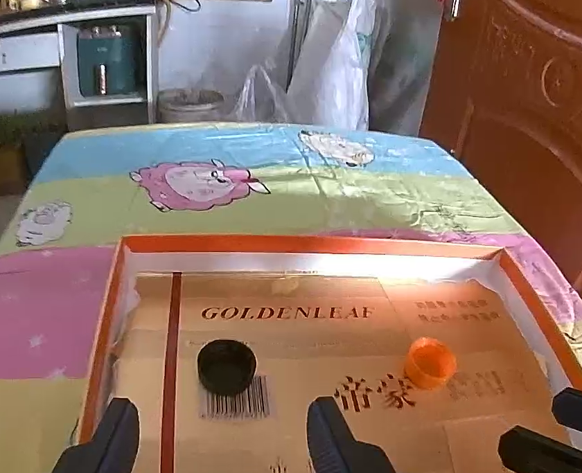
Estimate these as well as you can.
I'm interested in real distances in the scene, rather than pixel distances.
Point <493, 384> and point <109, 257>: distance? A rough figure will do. approx 0.28 metres
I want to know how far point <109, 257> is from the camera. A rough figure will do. Roughly 0.30 metres.
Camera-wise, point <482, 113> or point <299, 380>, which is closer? Point <299, 380> is nearer the lens.
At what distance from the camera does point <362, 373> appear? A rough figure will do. It's about 0.23 metres away.
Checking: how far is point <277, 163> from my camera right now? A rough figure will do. 0.47 metres, roughly.
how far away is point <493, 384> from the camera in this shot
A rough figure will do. 0.24 metres from the camera.
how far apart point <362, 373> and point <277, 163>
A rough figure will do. Somewhere around 0.29 metres.
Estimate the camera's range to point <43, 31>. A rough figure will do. Roughly 1.22 metres.
